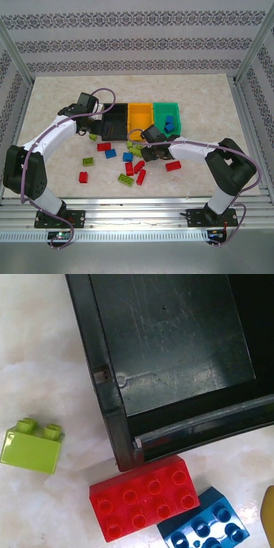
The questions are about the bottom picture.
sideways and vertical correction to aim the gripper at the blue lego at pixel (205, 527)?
right 58 mm / down 88 mm
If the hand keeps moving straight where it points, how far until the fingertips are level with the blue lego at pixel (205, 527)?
62 mm
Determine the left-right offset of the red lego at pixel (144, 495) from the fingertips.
right 19 mm
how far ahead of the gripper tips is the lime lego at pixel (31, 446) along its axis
68 mm
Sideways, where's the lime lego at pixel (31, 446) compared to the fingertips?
left 46 mm
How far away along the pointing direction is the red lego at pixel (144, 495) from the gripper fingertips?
68 mm
